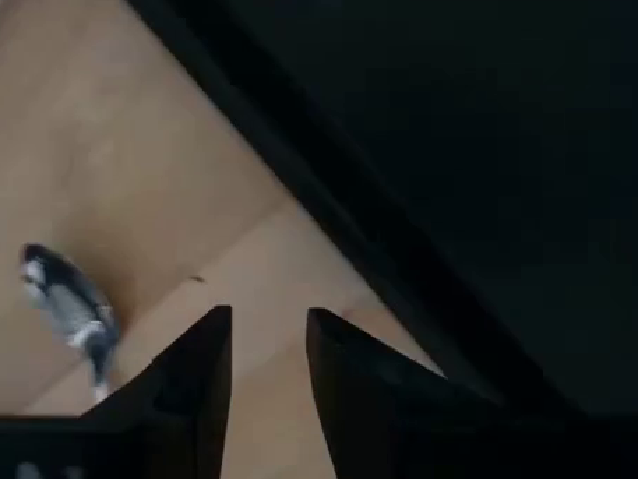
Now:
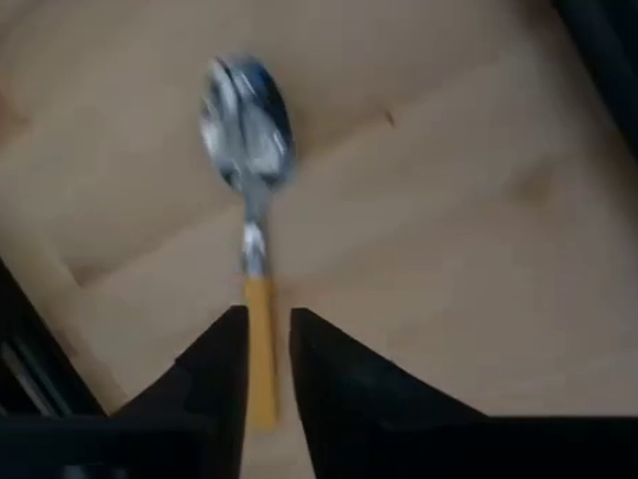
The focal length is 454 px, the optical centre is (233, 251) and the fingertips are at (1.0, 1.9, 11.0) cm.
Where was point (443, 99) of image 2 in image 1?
[238, 257]
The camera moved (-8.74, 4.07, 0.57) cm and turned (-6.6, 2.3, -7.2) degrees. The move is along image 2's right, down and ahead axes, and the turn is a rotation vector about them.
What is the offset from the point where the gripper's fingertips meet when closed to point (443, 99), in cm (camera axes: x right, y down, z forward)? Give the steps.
Match in image 1: (238, 257)
Lens distortion: small
Corrected for the turn = (238, 257) rotated by (6.6, -2.3, 7.2) degrees = (222, 204)
Disparity in x = 222 - 443 = -221 px
Pixels from centre = 222 - 233 = -11 px
Depth = (focal length * move right - pixels from centre * move ahead) / disparity = (454 * (-8.74) - (-11) * 0.57) / (-221) = (-3967.96 - (-6.27)) / (-221) = -3961.69 / (-221) = 17.9 cm
Right of the camera = (x - centre x) * depth / focal length = (443 - 233) * 17.9 / 454 = 8.3 cm
Down from the camera = (y - centre y) * depth / focal length = (99 - 251) * 17.9 / 454 = -6.0 cm
From the fingertips = (right, down, depth) - fingertips = (8.3, -6.0, 17.9) - (1.0, 1.9, 11.0) = (7.3, -7.9, 6.9) cm
Between the fingers? no
